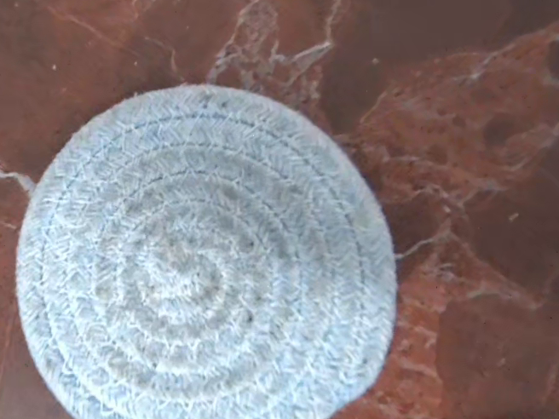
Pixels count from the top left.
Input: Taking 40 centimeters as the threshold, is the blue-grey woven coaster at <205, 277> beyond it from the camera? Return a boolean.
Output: false
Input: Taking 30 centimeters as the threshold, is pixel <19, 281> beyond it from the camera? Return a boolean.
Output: false
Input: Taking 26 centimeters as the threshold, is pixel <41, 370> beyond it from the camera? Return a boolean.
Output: false
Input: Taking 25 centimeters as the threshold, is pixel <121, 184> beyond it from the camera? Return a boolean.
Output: false
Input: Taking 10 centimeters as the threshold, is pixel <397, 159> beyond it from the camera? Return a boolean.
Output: true
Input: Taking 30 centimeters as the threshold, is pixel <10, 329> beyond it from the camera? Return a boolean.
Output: false
